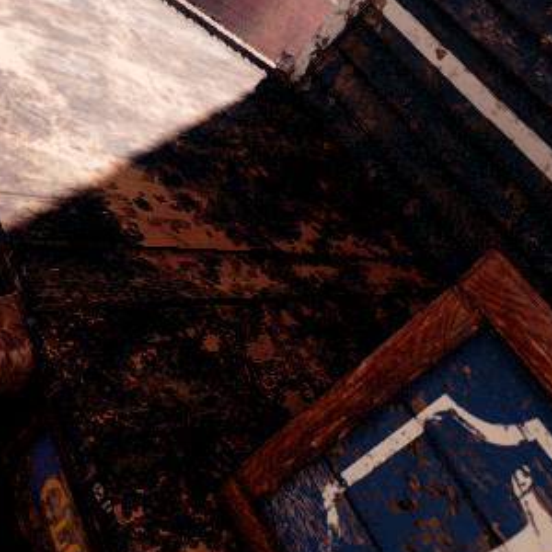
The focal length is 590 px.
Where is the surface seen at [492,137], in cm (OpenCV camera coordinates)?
(120, -75, 325)

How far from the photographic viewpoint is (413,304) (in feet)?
9.30

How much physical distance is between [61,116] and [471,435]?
190cm

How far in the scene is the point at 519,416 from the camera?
3.60 ft

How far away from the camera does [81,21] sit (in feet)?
10.00

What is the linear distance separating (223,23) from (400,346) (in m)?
11.4

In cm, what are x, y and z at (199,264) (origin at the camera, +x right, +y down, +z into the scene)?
(-27, -4, 213)

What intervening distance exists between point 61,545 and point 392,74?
3.13m

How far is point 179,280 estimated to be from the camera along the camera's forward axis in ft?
6.54

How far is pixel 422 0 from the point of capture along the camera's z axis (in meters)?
3.67

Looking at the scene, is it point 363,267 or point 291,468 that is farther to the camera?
point 363,267

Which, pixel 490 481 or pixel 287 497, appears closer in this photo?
pixel 490 481

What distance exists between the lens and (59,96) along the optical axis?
2.40 meters

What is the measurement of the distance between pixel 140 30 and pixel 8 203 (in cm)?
195

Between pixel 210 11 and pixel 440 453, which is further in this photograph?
pixel 210 11

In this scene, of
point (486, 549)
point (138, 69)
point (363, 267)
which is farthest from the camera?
point (138, 69)

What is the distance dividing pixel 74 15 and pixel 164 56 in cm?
49

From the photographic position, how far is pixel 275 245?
2485mm

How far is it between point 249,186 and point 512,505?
1.94 metres

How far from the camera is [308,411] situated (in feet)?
4.40

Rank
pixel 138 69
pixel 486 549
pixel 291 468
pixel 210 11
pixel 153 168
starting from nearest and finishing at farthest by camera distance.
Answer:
1. pixel 486 549
2. pixel 291 468
3. pixel 153 168
4. pixel 138 69
5. pixel 210 11

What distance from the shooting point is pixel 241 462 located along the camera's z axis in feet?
4.72

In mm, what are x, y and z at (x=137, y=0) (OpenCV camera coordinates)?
(-829, -1642, 3682)
